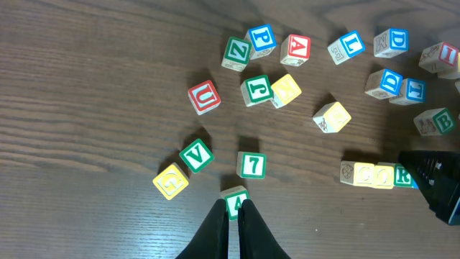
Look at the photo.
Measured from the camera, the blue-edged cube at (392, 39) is 32 cm away.
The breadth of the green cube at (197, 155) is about 3 cm.
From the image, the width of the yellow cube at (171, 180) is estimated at 3 cm.
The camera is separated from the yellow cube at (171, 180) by 27 cm.
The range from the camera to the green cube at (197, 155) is 27 cm.
